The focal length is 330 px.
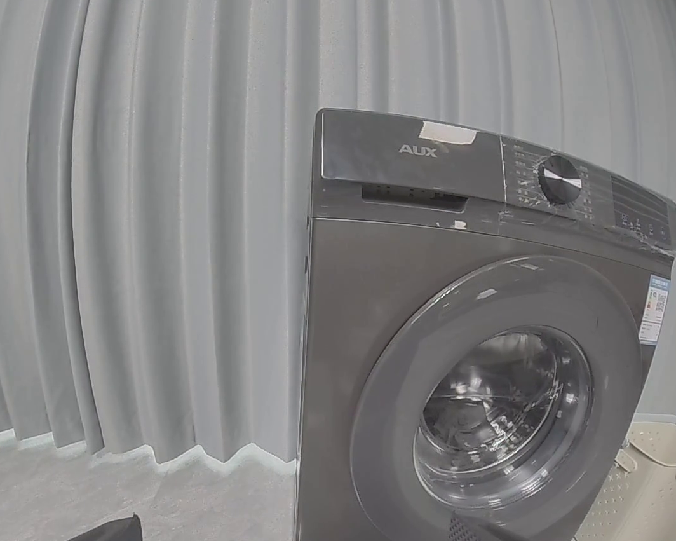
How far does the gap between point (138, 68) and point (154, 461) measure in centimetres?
117.3

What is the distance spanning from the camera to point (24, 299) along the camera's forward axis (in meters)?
0.760

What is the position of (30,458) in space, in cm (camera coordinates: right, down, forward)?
(-103.5, 57.8, 68.9)

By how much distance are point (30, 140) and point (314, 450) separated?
1108mm

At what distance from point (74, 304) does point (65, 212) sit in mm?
261

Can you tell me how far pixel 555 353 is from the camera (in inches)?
18.34

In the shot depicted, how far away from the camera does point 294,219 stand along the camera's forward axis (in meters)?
0.856

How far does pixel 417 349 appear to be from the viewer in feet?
1.280

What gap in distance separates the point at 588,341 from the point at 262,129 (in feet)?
2.772

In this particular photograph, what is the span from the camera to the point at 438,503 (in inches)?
16.58

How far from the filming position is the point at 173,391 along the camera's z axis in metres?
0.865

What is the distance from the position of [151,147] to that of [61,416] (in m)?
0.898

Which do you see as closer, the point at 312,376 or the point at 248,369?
the point at 312,376

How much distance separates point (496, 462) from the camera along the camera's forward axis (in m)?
0.516

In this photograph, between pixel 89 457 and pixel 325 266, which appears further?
pixel 89 457

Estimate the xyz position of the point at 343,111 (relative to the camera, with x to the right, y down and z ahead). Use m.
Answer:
(0.009, -0.178, 0.368)

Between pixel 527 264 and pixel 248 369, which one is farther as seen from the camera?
pixel 248 369

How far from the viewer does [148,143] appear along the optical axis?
2.604 feet

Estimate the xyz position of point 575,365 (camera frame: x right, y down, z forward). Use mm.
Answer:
(361, 120, 435)

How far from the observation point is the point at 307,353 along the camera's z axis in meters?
0.384

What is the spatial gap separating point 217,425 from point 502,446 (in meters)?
0.778
